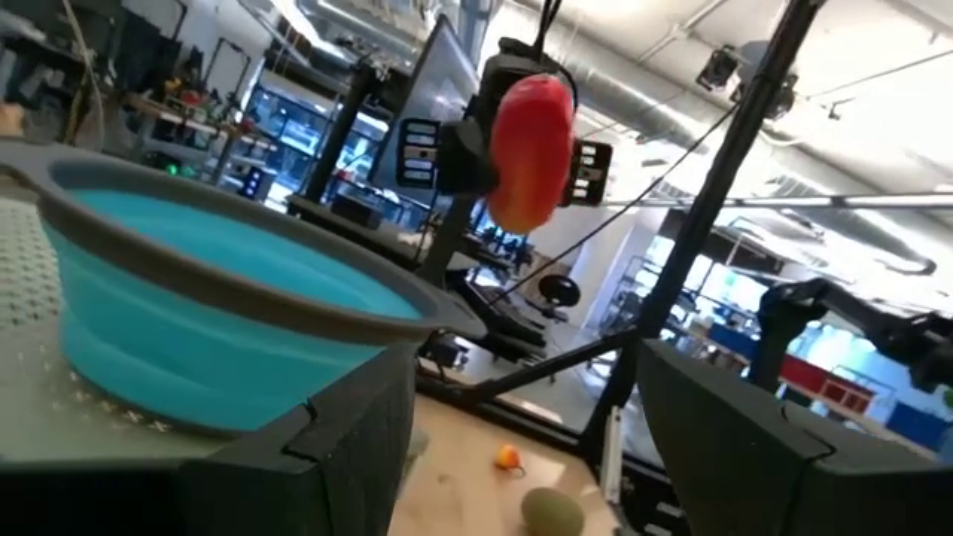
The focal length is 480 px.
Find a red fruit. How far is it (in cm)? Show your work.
Position in the image: (530, 134)
Endpoints: (529, 231), (533, 77)
Span in pixels = √((533 - 529)² + (231 - 77)²) = 154 px
True span ≈ 10.2 cm
Depth = focal length · true span / span in pixels = 480 · 10.2 / 154 = 31.8 cm
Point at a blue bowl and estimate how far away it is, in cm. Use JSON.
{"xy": [230, 307], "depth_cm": 16.5}
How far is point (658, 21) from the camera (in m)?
3.935
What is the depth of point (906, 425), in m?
3.224
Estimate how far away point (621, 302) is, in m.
5.581
